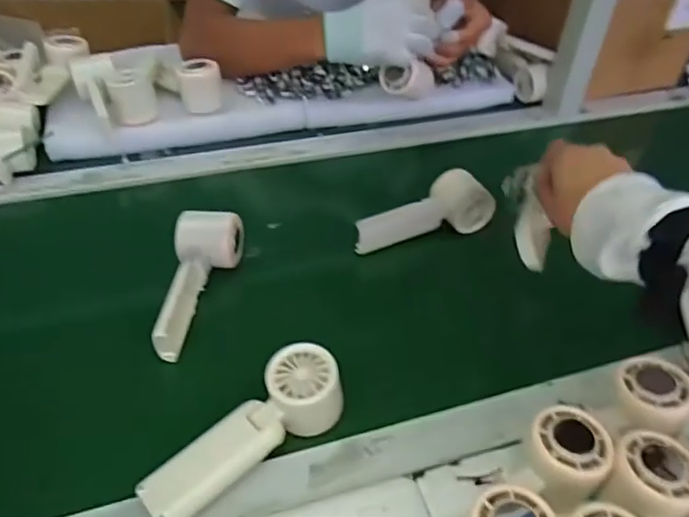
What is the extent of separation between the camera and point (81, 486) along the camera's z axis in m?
0.665

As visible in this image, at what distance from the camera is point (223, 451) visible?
41.1 cm

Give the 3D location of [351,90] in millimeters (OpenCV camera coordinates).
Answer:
(10, -236, 799)

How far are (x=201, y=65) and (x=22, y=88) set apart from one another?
9.05 inches

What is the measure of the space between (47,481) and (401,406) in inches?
16.17

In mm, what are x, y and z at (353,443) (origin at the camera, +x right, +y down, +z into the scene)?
(7, 146, 447)

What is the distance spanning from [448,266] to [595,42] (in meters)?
0.388

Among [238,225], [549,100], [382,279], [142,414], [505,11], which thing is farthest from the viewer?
[505,11]

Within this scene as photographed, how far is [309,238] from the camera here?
0.945 m

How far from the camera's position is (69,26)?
133.4 cm

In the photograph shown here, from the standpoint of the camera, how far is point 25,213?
2.342 ft

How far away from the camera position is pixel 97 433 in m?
0.699

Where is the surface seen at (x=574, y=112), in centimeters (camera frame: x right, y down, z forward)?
(33.4, -21.2, 82.3)

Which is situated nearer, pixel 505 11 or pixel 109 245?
pixel 109 245

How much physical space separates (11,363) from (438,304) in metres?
0.498

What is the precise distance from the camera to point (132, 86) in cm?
70.3

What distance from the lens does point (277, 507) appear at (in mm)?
412

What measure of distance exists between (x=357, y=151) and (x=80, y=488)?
537 millimetres

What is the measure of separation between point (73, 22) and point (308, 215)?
0.850 metres

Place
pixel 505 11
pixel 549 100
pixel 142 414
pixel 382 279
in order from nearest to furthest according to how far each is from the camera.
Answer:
pixel 382 279 < pixel 142 414 < pixel 549 100 < pixel 505 11

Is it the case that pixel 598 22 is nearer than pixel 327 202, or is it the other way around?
pixel 598 22

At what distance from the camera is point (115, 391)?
730mm
